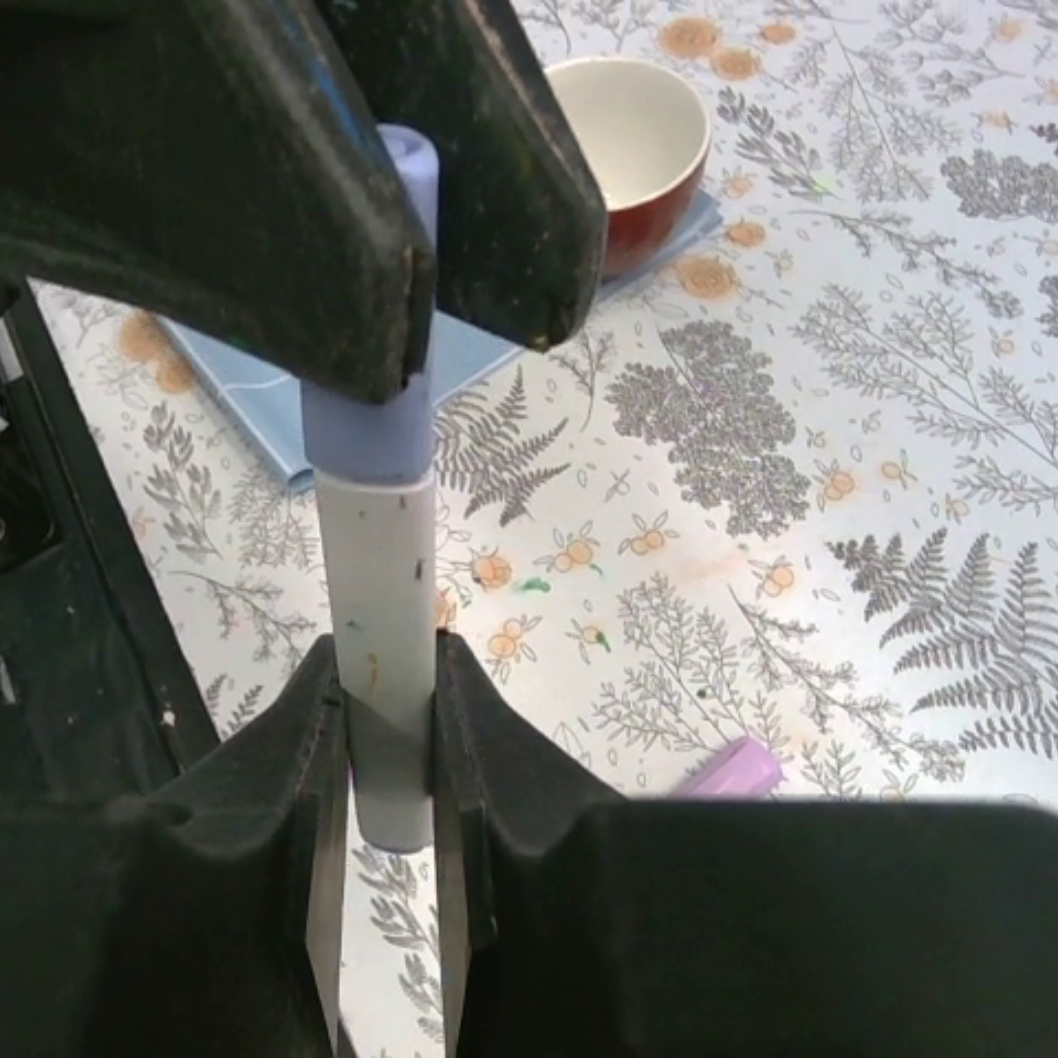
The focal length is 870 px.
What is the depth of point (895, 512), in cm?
40.9
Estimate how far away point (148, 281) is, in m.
0.086
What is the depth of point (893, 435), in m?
0.426
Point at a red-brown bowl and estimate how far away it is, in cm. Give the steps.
Position in the image: (640, 122)
Edge pixels: (617, 59), (668, 237)
Apparent size = √((668 - 617)² + (237 - 59)²) = 185 px
Real size ≈ 10.1 cm
Distance from the camera = focal length · real size / apparent size = 870 · 10.1 / 185 = 47.5 cm
